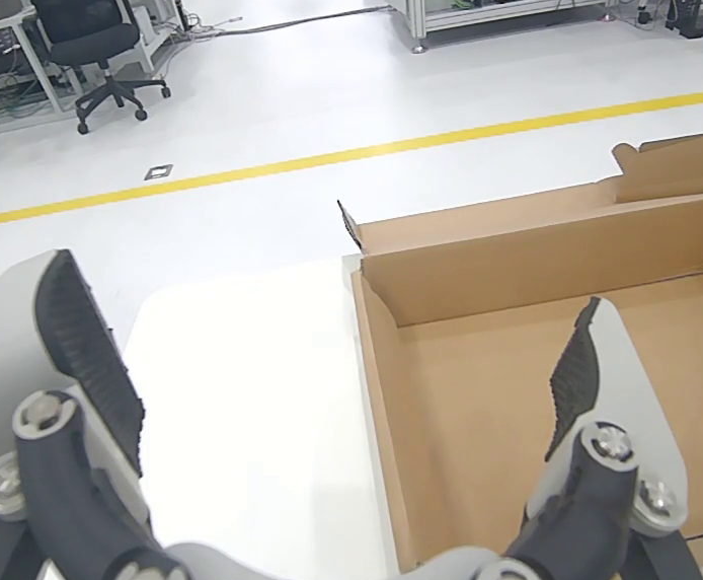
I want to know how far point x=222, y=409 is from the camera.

38.4 centimeters

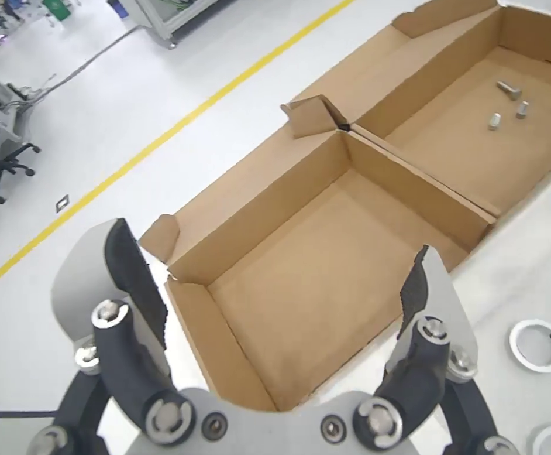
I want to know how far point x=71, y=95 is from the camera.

292.7 centimeters

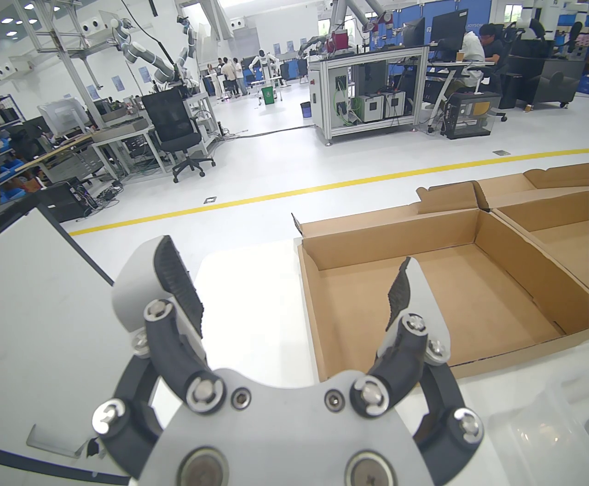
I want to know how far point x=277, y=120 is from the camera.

427.5 centimeters

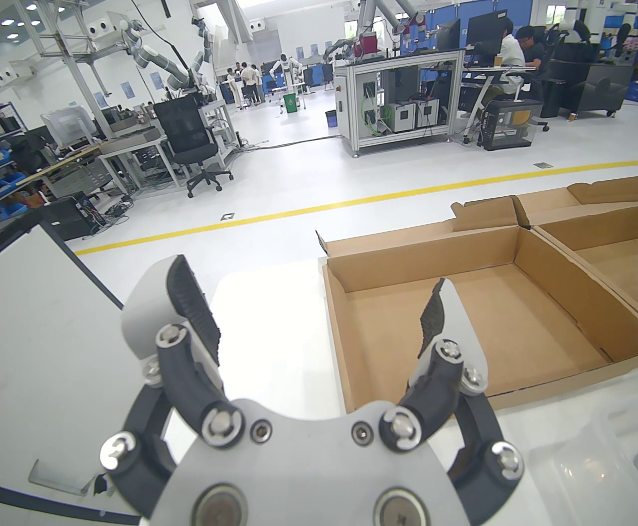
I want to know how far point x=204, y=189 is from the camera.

296.6 centimeters

